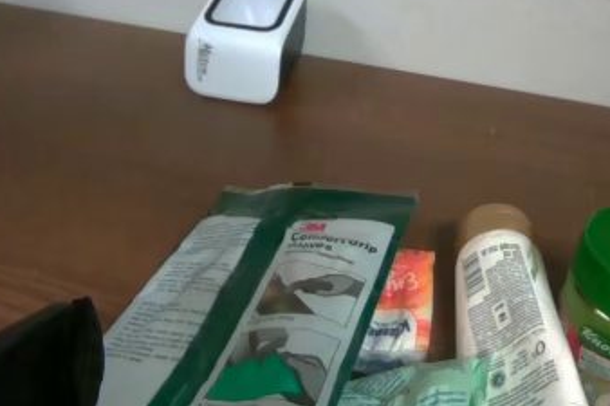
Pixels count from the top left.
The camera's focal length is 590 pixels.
Input: how far to strafe and how far to raise or lower to aim at the package at (394, 347)
Give it in centimeters.
Output: right by 0.8 cm, down by 14.3 cm
Input: Report the distance the barcode at (475, 278) lies ahead of the fingertips along the gripper's heading. Give it in centimeters.
Output: about 17.7 cm
Input: lateral delta fingertips to the green packet at (233, 338)
Give it in centimeters.
Output: left by 6.7 cm
